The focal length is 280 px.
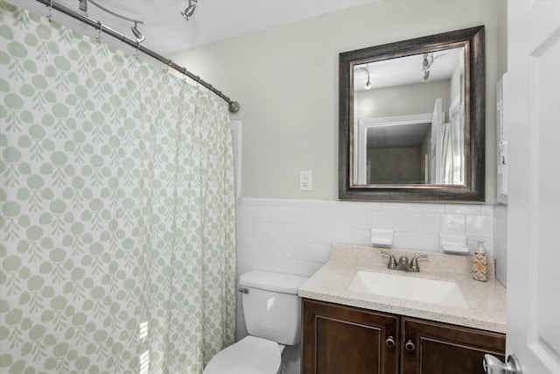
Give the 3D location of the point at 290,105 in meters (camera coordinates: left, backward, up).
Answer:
(-0.07, -1.88, 0.55)

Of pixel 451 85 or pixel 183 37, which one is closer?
pixel 451 85

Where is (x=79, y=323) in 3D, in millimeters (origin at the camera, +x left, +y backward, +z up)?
(781, -1092, -531)

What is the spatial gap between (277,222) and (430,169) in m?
0.98

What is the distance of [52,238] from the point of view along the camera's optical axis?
101 centimetres

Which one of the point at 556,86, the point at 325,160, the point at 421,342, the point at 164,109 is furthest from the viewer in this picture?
the point at 325,160

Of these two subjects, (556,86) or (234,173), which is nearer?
(556,86)

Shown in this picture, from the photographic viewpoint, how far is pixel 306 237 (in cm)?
182

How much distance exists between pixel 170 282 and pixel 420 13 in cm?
201

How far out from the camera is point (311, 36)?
1.83m

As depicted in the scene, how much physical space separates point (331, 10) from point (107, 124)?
1464 millimetres

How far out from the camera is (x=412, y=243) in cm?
158

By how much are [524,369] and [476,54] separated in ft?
4.72

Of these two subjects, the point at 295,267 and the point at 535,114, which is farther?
the point at 295,267

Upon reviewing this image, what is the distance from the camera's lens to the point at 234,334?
2.01 m

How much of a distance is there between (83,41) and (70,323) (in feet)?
3.55

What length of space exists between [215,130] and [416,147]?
4.04ft

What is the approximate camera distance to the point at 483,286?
4.25ft

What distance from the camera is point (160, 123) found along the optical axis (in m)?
1.45

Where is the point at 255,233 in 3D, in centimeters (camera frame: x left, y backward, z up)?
(18, -199, -33)

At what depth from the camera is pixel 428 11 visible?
1544 mm

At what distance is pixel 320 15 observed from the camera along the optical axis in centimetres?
180

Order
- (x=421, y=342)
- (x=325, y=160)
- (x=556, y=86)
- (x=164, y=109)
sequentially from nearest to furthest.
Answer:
(x=556, y=86) → (x=421, y=342) → (x=164, y=109) → (x=325, y=160)
